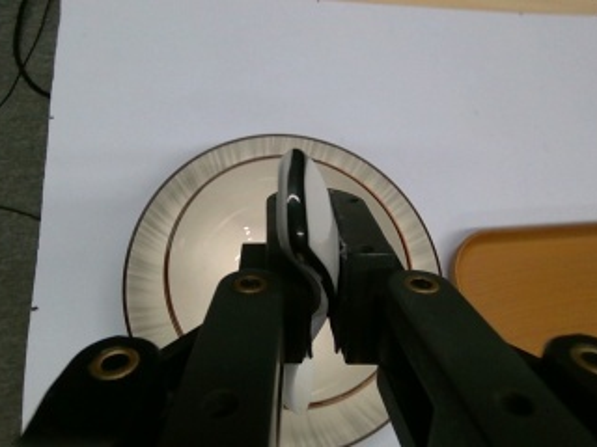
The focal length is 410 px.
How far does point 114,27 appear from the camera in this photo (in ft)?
0.944

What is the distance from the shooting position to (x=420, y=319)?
0.068 meters

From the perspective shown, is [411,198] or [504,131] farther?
[504,131]

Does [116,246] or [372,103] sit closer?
[116,246]

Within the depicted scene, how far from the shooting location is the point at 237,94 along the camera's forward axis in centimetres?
29.0

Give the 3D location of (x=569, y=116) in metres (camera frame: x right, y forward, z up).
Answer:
(0.230, 0.349, 0.091)

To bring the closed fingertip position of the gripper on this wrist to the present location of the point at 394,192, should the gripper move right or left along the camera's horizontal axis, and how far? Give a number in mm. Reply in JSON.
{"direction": "right", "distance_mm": 59}

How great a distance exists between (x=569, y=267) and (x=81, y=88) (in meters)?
0.369

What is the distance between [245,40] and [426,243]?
200mm

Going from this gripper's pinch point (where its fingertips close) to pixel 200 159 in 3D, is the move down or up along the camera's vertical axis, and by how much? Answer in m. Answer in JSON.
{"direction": "up", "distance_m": 0.034}

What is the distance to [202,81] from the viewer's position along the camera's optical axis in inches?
11.37

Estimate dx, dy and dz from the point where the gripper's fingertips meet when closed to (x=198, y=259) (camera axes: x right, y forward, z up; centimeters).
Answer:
(-4.7, 7.5, -2.1)

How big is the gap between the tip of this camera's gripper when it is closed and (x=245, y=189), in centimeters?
10.1

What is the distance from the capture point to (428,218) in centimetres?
28.8

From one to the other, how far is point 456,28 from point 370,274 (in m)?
0.347

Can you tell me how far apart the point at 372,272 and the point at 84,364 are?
0.054 meters

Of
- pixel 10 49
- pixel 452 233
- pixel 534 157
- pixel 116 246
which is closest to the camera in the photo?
pixel 116 246

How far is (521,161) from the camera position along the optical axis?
32.3 centimetres

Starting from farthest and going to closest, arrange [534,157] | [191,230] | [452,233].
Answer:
[534,157]
[452,233]
[191,230]

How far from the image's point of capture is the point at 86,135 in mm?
263

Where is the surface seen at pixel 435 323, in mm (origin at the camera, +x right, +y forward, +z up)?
(22, 67, -16)

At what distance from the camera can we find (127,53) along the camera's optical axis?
0.936 ft

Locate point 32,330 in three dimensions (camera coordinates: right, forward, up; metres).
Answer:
(-0.149, 0.220, -0.060)

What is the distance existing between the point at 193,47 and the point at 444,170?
0.207 meters

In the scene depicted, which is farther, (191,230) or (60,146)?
(60,146)

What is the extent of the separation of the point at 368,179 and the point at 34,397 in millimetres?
226

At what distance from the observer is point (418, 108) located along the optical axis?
31.8 centimetres
